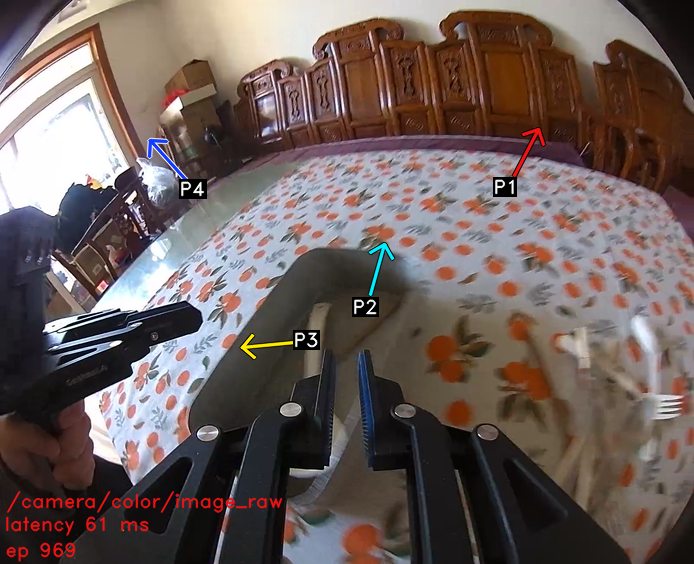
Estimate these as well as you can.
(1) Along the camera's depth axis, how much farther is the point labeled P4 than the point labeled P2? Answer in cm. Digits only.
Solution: 112.7
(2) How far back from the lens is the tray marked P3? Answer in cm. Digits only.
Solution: 21.1
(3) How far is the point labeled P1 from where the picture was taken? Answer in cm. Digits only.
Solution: 74.8
